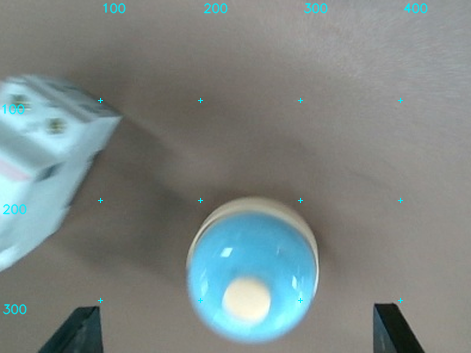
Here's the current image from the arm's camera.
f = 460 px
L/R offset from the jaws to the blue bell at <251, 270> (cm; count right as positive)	0.4
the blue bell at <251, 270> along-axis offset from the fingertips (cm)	3.0
